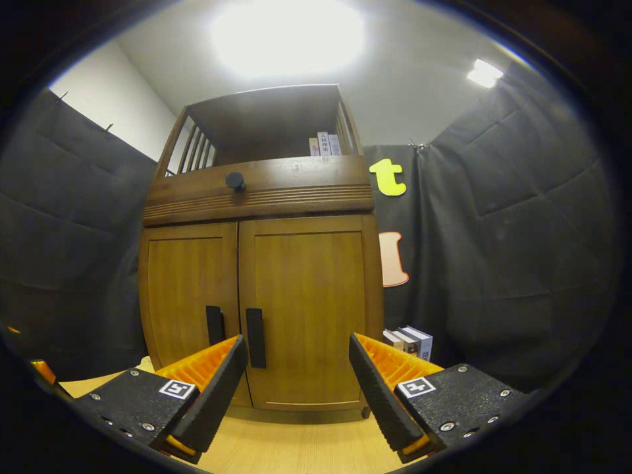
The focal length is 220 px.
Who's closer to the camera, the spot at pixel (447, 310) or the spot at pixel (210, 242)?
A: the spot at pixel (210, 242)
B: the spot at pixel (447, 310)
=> A
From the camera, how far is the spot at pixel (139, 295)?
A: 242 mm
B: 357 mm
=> B
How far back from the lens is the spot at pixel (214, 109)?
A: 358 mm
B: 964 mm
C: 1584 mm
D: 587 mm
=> D
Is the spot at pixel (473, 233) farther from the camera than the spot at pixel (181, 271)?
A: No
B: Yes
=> B
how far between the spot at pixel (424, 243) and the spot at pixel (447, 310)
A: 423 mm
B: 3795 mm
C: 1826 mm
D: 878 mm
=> A
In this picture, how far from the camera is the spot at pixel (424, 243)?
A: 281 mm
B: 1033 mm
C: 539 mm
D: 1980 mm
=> B
